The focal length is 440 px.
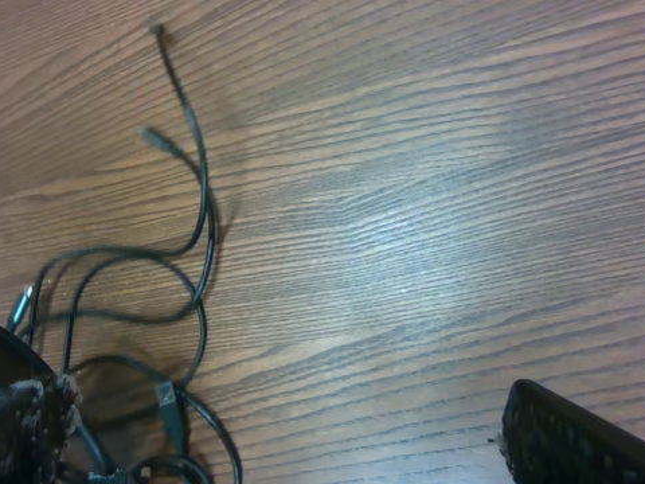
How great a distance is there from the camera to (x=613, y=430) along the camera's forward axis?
0.073 meters

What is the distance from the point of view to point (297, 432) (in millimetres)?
288

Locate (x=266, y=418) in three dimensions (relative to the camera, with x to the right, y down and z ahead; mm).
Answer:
(-38, 120, 294)

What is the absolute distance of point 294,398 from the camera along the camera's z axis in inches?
11.46

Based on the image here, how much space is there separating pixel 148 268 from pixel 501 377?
10.05 inches

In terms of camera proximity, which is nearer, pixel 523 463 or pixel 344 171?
pixel 523 463

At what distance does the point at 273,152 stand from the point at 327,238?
0.075 meters

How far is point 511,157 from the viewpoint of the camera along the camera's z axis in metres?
0.277

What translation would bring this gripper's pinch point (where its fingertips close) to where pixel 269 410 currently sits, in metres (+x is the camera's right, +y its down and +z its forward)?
(-0.030, 0.080, 0.199)

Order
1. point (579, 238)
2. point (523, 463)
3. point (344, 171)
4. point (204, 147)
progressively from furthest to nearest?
point (204, 147), point (344, 171), point (579, 238), point (523, 463)

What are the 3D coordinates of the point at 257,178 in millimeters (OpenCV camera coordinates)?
(-48, -46, 315)

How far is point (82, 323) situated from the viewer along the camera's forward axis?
1.104 feet

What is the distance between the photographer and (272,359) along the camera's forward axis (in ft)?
0.977

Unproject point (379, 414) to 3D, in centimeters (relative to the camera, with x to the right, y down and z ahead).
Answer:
(3.6, 10.9, 27.8)

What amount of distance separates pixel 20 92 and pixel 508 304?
0.441 m

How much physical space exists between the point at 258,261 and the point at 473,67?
0.633ft

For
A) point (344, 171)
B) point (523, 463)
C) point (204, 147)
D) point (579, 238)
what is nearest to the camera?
point (523, 463)

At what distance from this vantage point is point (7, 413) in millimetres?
71

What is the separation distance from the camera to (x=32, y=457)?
0.075 m

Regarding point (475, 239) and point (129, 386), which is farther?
point (129, 386)

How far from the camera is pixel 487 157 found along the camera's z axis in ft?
0.921

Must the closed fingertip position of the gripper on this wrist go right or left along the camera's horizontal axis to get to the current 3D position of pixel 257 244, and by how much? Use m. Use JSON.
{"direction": "left", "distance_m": 0.041}

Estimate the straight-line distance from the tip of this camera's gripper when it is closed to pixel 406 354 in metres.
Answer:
0.196

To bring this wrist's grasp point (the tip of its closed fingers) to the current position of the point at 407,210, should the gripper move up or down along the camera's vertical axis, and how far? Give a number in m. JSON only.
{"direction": "up", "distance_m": 0.055}

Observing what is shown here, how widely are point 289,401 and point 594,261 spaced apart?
205mm

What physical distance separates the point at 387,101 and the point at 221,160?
5.03 inches
